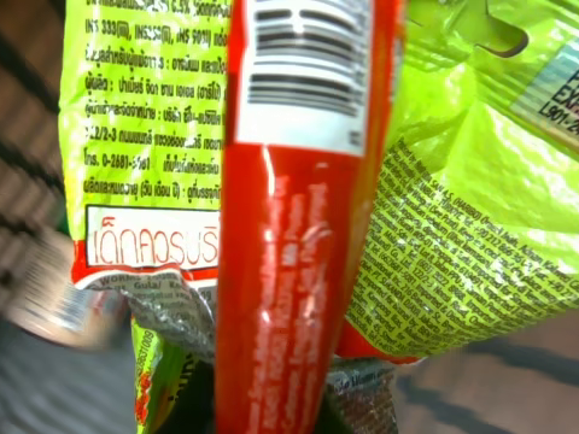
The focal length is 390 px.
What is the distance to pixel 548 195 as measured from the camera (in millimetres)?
77

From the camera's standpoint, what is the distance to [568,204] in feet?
0.251

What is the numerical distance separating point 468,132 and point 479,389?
359 millimetres

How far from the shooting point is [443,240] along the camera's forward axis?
82 millimetres

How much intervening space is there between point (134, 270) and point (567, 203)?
8.5 centimetres

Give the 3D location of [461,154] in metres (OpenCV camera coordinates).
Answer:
(0.035, -0.013, 0.083)

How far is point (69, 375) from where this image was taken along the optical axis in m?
0.275

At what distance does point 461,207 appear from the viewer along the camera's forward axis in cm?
8.2

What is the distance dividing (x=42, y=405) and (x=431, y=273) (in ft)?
1.003

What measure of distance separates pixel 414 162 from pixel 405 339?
0.038m

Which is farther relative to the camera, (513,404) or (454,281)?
(513,404)

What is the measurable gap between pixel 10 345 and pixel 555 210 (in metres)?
0.332

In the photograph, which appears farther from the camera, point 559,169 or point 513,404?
point 513,404

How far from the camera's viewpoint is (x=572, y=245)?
0.251 feet

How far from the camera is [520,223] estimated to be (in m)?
0.079

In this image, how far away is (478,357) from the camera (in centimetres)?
37.1

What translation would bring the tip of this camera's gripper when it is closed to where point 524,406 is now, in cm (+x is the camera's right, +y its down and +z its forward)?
(22.2, 14.0, 27.7)

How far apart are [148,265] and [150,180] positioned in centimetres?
1.8

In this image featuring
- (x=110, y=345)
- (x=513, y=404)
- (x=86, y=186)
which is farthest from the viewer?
(x=513, y=404)

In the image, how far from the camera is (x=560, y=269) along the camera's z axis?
3.01 inches

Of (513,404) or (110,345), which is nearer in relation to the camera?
(110,345)

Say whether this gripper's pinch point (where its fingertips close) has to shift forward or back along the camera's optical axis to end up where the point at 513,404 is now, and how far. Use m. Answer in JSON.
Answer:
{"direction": "forward", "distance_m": 0.275}

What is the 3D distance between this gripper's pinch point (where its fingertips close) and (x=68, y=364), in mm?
249

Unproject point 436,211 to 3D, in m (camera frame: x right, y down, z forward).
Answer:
(0.030, -0.001, 0.083)

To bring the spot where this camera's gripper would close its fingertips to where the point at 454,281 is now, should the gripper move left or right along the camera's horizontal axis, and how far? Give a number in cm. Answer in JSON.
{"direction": "right", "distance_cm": 4.2}

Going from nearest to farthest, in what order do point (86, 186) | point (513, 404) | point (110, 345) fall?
point (86, 186), point (110, 345), point (513, 404)

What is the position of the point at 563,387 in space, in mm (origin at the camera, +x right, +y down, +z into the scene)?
(255, 159, 382)
